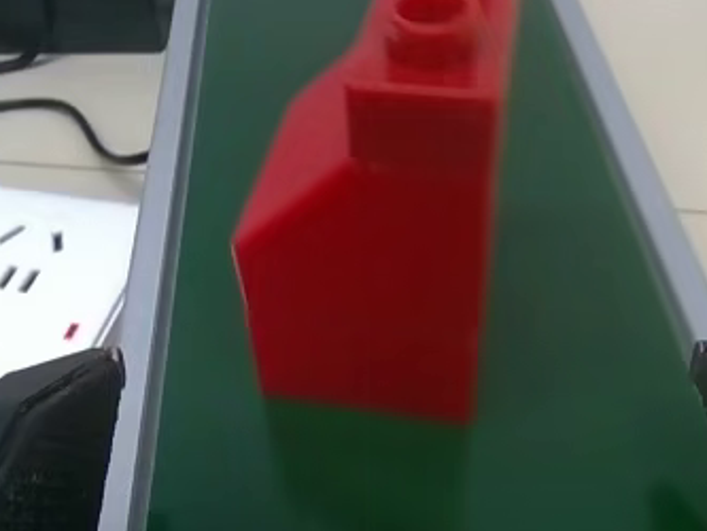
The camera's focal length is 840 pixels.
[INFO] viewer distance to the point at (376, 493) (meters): 0.111
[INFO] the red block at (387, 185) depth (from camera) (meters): 0.095
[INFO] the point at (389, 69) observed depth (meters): 0.089
